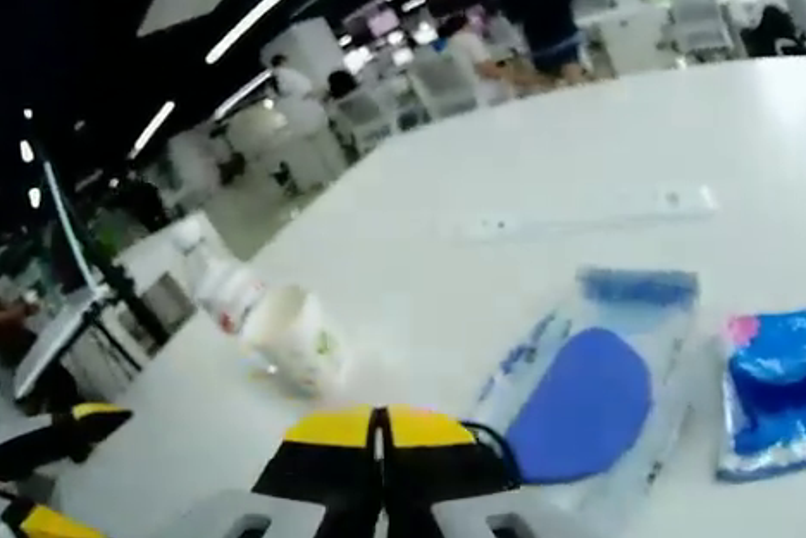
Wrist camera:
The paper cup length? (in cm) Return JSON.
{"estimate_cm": 10.0}
